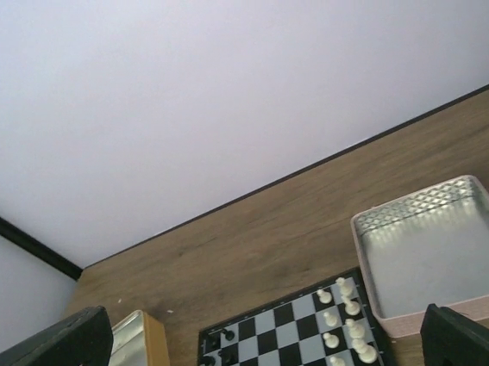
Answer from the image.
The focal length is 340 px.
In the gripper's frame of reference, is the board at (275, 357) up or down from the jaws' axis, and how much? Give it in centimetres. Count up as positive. -30.8
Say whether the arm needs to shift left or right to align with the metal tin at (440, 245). right
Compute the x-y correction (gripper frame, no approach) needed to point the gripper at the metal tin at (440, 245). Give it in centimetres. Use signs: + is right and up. 23.7, -16.7
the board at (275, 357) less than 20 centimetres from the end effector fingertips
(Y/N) N
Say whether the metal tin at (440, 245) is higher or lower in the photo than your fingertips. higher
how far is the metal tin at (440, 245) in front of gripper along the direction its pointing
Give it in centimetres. 31.6
